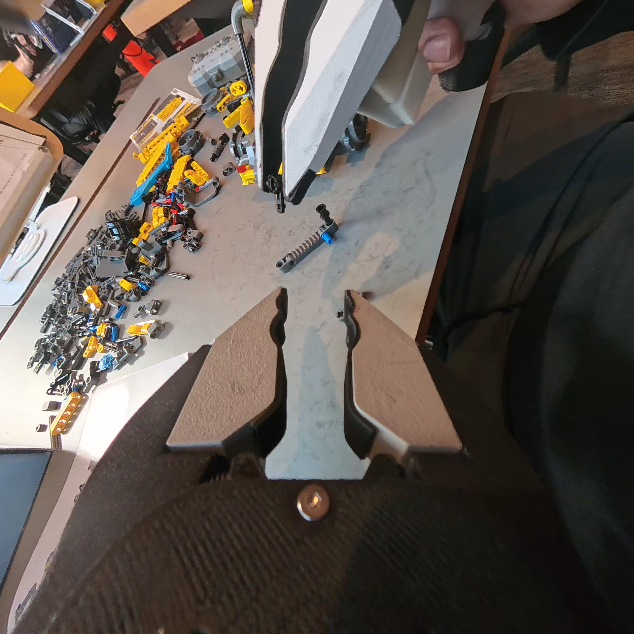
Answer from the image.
Estimate how far from the lens the grey toothed bar at (x=307, y=247) is. (Unit: inches)
roughly 7.9 inches
Find out if the point at (x=274, y=130) is farther than 9 inches from the camera
no
What's the camera depth reading for the point at (x=18, y=394) (inches)?
roughly 12.5 inches
How distant is the point at (x=240, y=369) from the worktop at (x=240, y=267) (inches)?
roughly 6.6 inches
Distance, the point at (x=621, y=410) to the grey toothed bar at (x=307, y=247) (inches)?
roughly 7.1 inches
